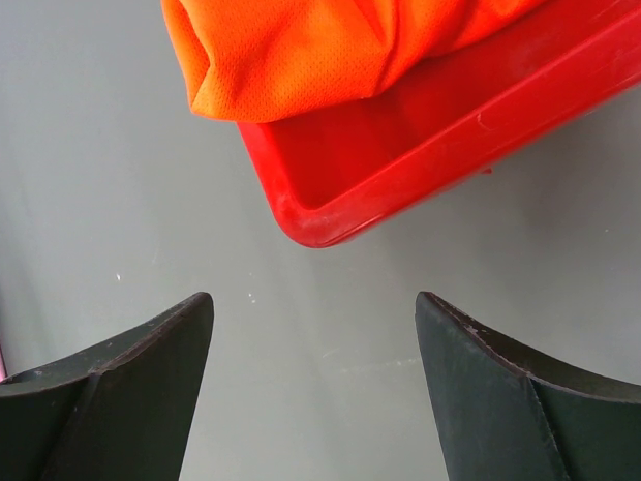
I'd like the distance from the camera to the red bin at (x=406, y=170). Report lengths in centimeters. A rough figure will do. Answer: Roughly 11cm
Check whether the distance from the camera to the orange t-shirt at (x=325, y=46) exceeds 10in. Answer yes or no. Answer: No
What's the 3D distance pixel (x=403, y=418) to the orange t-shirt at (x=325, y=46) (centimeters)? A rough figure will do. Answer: Roughly 18cm
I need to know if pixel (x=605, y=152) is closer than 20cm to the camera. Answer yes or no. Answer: Yes
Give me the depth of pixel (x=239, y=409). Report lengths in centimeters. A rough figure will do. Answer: Roughly 30cm
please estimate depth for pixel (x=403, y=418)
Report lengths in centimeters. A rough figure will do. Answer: Roughly 22cm
